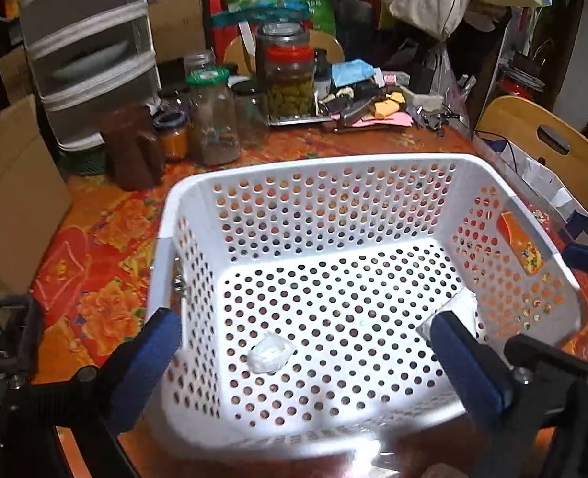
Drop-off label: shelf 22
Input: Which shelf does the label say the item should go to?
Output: Shelf 22
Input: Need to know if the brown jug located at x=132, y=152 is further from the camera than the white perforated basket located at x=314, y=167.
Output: yes
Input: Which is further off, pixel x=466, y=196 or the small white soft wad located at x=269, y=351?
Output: pixel x=466, y=196
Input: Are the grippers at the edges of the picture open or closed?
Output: They look open.
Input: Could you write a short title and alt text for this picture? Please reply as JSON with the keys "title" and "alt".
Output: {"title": "White basket on a patterned table", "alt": "A white perforated plastic basket holding two crumpled white items sits on a red and orange floral tabletop, with jars and clutter behind it."}
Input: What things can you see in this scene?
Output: There is a white basket with crumpled white items in it, glass jars, a brown jug, white drawers, a wooden chair and a floral tabletop.
